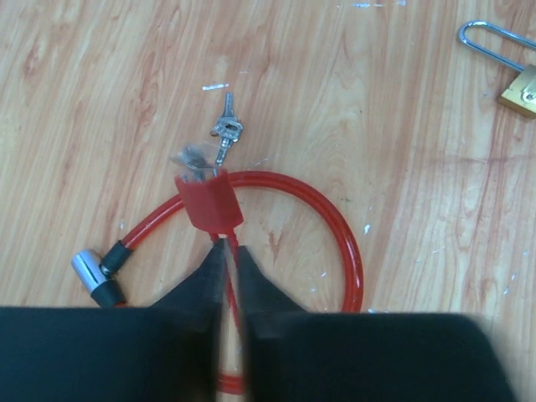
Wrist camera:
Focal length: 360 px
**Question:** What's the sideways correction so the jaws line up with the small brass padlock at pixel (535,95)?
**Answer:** 20.0 centimeters to the right

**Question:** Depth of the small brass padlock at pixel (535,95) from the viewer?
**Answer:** 23.8 centimeters

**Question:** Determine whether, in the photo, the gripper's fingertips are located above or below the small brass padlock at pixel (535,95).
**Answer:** below

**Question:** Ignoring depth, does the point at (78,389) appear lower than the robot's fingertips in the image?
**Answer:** yes

